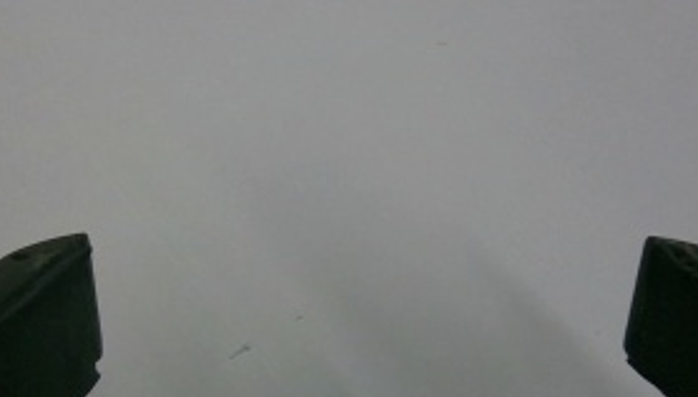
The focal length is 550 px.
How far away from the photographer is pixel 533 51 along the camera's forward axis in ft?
0.777

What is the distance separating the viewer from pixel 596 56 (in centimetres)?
24.0

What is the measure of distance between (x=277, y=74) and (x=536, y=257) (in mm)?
115

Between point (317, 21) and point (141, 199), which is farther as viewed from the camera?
point (317, 21)

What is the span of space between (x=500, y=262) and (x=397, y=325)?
4.1 centimetres

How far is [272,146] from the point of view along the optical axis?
0.626 ft

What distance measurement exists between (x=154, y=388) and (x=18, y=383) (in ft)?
0.272

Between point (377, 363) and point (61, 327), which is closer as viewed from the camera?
point (61, 327)

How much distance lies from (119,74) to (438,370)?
0.154 meters

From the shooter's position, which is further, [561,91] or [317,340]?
[561,91]

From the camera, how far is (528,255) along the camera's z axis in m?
0.178

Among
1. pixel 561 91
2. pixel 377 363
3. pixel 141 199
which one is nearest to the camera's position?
pixel 377 363

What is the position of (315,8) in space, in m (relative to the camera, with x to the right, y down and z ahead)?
(-0.015, -0.081, 0.236)

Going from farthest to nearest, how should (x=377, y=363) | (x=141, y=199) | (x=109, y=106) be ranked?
1. (x=109, y=106)
2. (x=141, y=199)
3. (x=377, y=363)

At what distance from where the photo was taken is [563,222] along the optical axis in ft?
0.616

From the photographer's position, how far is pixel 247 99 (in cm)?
20.2

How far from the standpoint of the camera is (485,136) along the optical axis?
0.206m

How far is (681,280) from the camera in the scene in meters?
0.081

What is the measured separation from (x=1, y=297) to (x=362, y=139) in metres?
0.146

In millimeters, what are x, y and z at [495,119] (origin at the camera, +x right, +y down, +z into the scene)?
(55, -30, 211)

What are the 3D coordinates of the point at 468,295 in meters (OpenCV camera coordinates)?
(0.036, 0.030, 0.167)

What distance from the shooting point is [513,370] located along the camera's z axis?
156 millimetres
